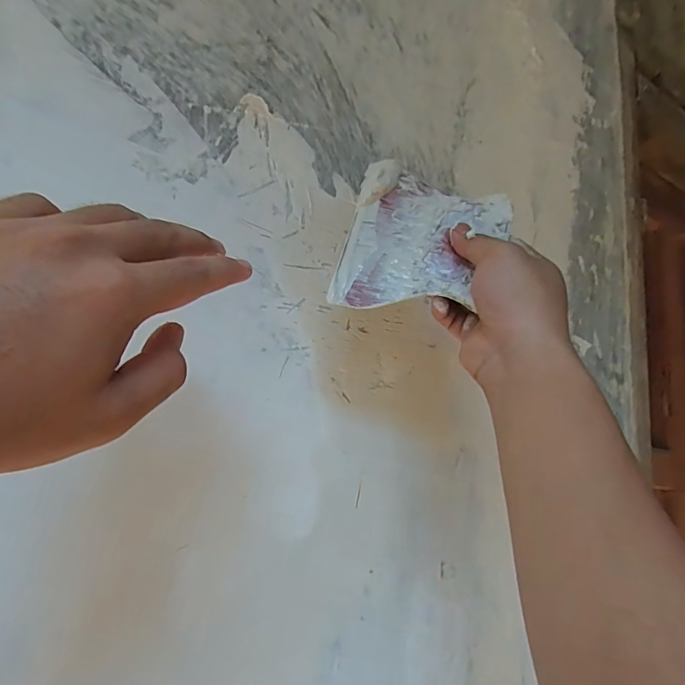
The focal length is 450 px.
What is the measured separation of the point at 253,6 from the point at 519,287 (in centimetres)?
29.3

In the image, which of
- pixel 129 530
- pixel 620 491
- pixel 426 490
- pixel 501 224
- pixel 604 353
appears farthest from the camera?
pixel 604 353

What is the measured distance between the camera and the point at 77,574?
246mm

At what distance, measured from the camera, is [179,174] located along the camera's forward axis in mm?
295

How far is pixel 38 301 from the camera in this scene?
0.131 m

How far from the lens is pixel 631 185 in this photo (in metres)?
0.600

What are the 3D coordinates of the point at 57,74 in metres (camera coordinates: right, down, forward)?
(-0.166, -0.156, 0.264)

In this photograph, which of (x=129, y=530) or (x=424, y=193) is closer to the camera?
(x=129, y=530)

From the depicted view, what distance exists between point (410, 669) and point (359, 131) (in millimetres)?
421

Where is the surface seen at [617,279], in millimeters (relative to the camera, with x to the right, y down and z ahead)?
(331, -76, 546)

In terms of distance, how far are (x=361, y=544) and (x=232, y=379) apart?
0.500ft

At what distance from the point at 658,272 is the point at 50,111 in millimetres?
942

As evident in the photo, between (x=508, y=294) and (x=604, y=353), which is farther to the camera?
(x=604, y=353)

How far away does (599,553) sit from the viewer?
18.1 cm

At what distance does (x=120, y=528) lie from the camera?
259 millimetres

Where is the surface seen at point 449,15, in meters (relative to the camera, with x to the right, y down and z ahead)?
(0.107, -0.327, 0.454)

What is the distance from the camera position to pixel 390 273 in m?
0.292

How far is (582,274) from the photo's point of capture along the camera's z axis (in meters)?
0.511

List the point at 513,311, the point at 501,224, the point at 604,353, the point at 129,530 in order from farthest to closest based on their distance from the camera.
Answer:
the point at 604,353
the point at 501,224
the point at 129,530
the point at 513,311

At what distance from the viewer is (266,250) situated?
1.052 feet

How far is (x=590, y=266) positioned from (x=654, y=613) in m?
0.437

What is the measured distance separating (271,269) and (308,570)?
20.7 centimetres

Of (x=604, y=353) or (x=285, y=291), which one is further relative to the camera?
(x=604, y=353)
